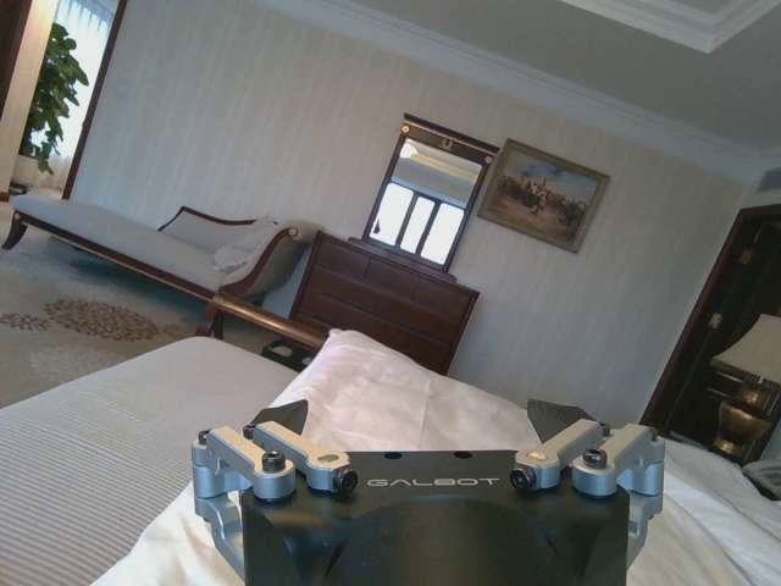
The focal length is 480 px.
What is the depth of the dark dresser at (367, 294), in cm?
325.7
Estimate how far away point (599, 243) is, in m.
3.57
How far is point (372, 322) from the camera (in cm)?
328.9
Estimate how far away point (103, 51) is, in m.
3.69
